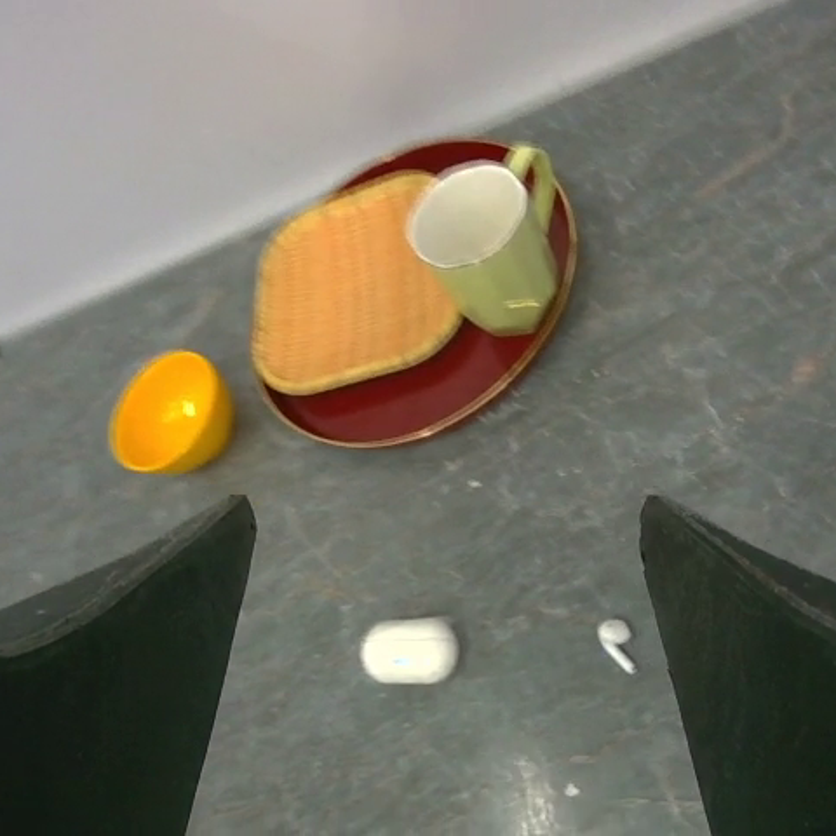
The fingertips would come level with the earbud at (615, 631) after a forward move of 8.4 cm.
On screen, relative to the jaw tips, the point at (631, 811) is lower.
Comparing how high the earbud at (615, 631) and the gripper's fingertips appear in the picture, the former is lower.
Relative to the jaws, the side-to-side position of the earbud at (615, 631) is 9.8 cm right.
